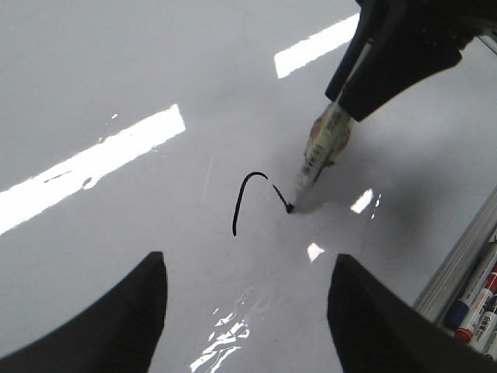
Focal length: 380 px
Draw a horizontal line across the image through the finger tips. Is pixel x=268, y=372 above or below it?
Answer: below
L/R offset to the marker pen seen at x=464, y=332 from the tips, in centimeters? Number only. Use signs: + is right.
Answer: +24.5
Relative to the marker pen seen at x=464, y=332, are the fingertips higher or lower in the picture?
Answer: higher
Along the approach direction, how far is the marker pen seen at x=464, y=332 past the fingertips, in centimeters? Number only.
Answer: 24.1
